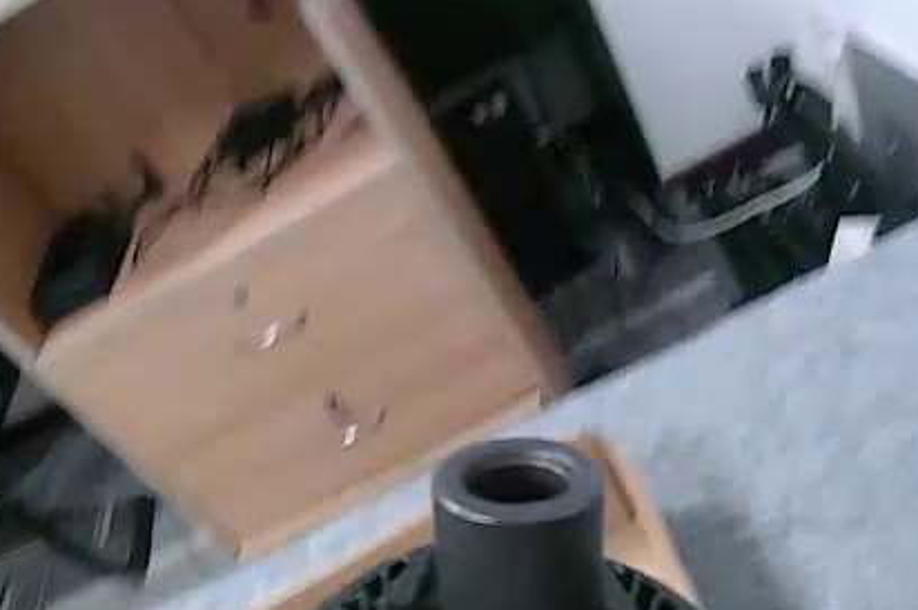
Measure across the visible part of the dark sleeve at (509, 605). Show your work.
Physical size ≈ 1.9 cm
Opposite edges: (440, 605), (602, 605)
Size in pixels = 602 - 440 = 162 px
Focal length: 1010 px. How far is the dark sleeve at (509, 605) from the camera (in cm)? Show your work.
Depth = focal length × physical size / size in pixels = 1010 × 1.9 / 162 = 11.8 cm
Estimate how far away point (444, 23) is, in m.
1.467
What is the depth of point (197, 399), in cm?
128.9
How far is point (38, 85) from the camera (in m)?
1.290
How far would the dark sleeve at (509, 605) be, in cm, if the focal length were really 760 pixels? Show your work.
Depth = focal length × physical size / size in pixels = 760 × 1.9 / 162 = 8.9 cm
